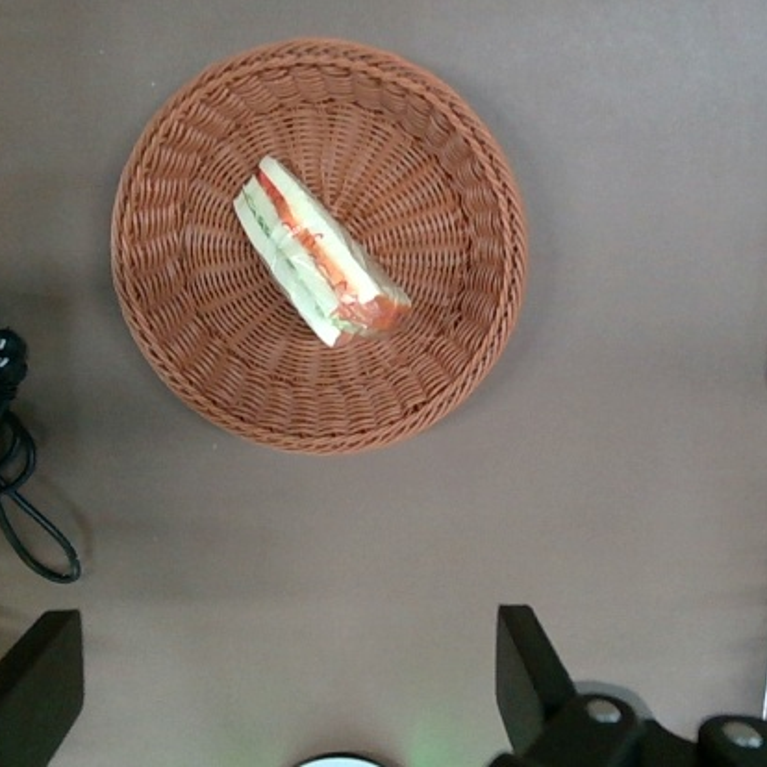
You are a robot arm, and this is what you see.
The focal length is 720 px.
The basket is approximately 291 mm in width.
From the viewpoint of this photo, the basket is 541 mm away.
